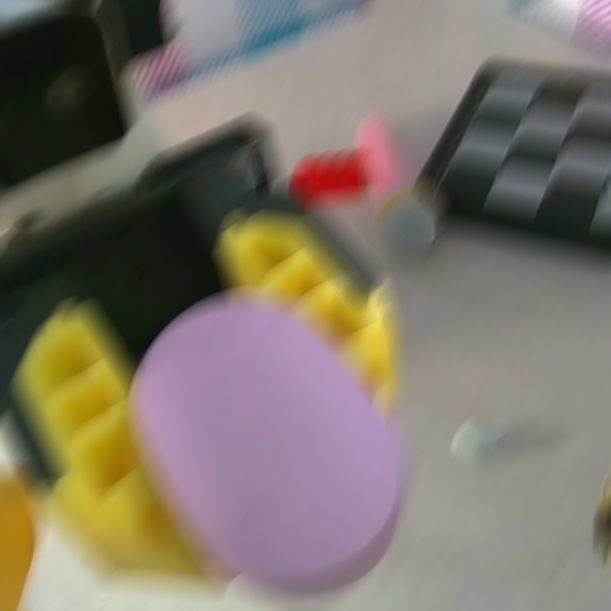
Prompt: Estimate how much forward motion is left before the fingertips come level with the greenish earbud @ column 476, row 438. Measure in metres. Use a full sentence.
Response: The remaining forward travel before the fingers are even with the greenish earbud @ column 476, row 438 is 0.237 m.

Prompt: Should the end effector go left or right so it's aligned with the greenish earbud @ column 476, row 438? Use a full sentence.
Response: The greenish earbud @ column 476, row 438 lies to the gripper's right.

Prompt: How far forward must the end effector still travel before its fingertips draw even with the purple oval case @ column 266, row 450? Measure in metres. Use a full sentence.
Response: The approach depth from the fingertips to the purple oval case @ column 266, row 450 is about 0.013 m.

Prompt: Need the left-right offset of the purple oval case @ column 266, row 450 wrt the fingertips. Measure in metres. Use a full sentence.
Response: To be in line with the purple oval case @ column 266, row 450, the fingertips should slide 0.008 m to the left.

